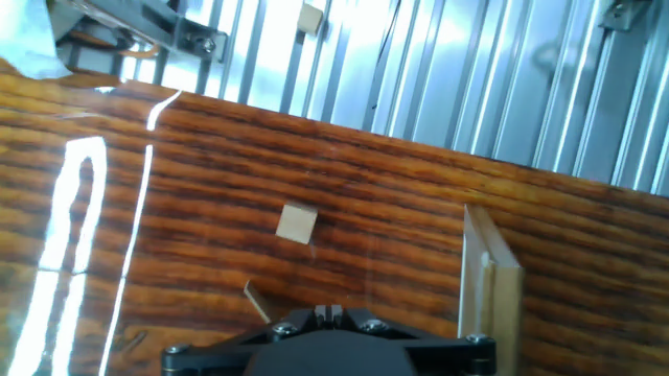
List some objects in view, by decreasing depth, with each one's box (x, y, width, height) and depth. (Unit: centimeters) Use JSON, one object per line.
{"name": "wooden board", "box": [0, 69, 669, 307], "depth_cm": 44.7}
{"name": "small wooden cube", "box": [298, 4, 25, 32], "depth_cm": 42.3}
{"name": "small wooden cube", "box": [276, 203, 42, 41], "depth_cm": 41.8}

